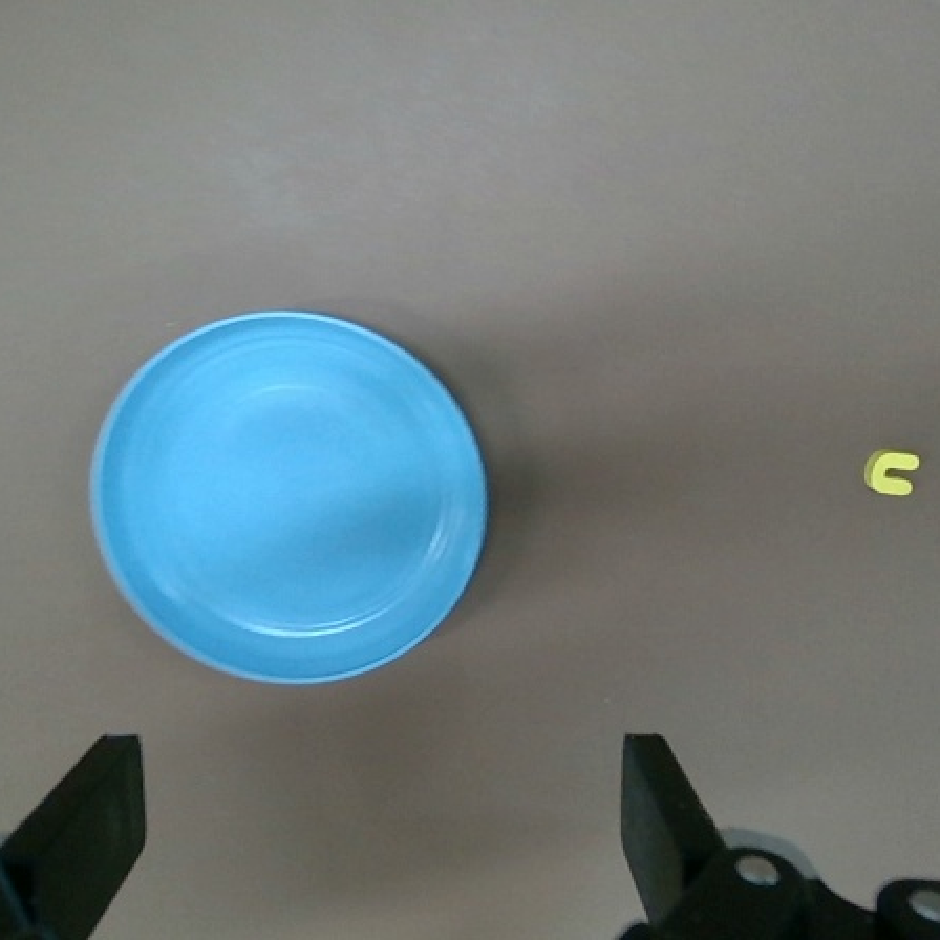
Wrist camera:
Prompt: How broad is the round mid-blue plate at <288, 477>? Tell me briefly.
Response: 198 mm

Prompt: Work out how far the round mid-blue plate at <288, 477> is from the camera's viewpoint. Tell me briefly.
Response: Somewhere near 427 mm.

